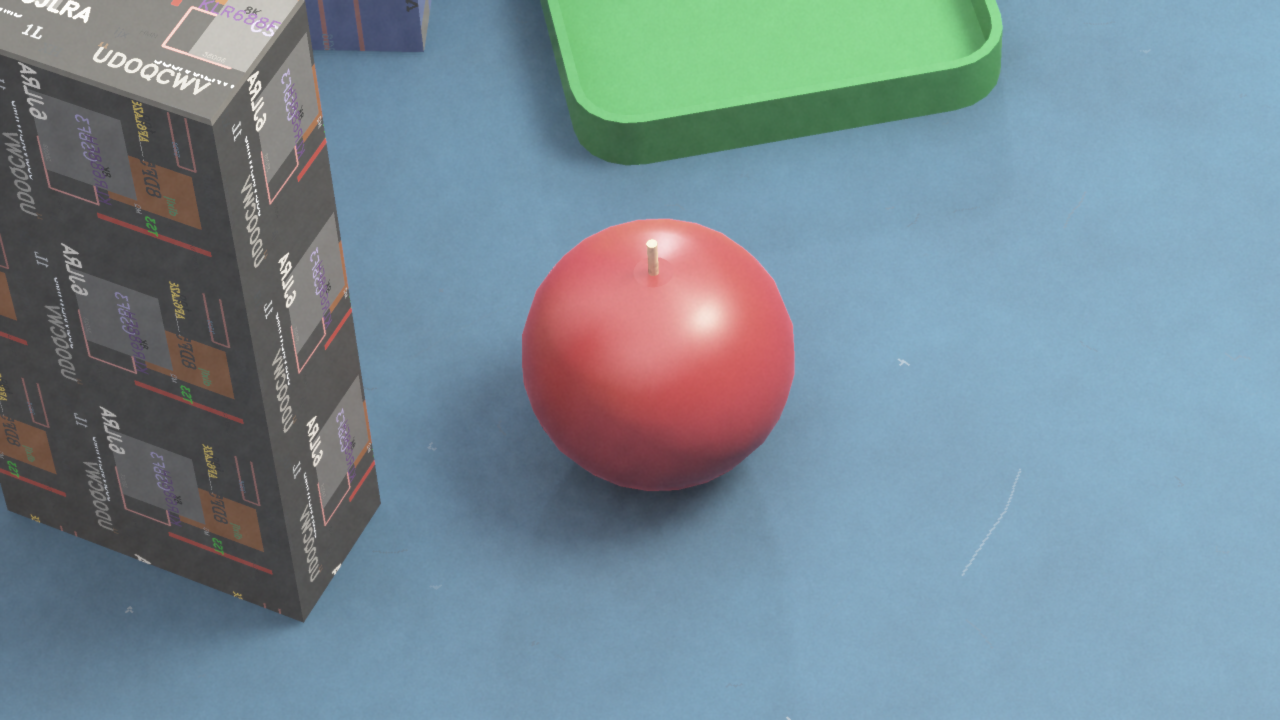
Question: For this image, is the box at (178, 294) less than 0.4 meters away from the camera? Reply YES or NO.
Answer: NO

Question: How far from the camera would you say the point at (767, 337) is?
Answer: 0.90 meters

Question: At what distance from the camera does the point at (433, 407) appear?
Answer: 0.95 meters

